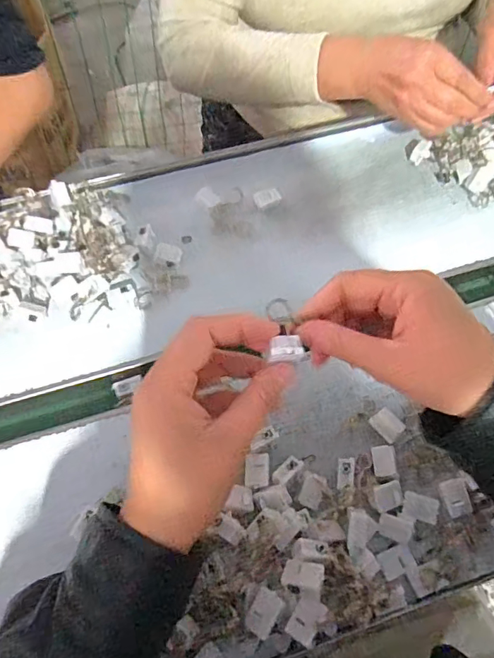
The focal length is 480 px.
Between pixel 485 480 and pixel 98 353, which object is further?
pixel 98 353

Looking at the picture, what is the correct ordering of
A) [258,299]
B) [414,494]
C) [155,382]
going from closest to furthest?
[155,382] → [414,494] → [258,299]

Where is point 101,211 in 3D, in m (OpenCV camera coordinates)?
(-0.154, -0.124, 0.502)

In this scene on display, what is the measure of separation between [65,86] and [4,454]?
4.201ft

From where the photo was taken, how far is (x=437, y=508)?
14.97 inches

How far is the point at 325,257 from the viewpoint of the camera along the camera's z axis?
514 millimetres

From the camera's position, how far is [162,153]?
1.393 meters

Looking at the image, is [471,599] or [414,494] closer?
[414,494]

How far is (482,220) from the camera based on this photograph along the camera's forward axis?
52.2 centimetres

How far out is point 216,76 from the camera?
1.841 feet

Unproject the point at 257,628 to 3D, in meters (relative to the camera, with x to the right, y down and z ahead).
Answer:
(0.007, 0.199, 0.316)

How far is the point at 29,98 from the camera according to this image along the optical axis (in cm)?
45.1

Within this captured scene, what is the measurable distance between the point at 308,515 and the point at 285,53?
0.474 m

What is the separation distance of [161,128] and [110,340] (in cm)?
124.4

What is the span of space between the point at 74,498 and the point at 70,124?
1342 mm

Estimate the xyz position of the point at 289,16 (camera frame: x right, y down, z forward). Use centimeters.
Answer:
(4.9, -36.2, 55.2)

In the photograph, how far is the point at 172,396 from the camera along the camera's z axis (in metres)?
0.250

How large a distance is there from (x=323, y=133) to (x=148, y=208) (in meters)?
0.233

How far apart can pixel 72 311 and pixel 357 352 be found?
0.301 metres

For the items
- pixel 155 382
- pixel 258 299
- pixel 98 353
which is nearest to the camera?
pixel 155 382

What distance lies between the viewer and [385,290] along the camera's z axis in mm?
269

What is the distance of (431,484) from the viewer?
1.283ft

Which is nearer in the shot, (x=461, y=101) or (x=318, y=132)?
(x=461, y=101)
